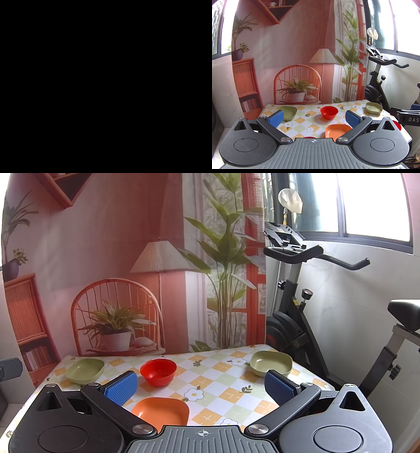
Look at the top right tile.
[request] How far off is the orange square plate at (337,130) from whoever took this picture in centimetres? Just the number.
[reply] 50.1
[request] camera to the spot at (370,54) distance pls
I need it in centimetres. Just the number.
[reply] 86.4
[request] How far from the camera would you say the spot at (314,76) is in centimetres? Just the number.
[reply] 83.3
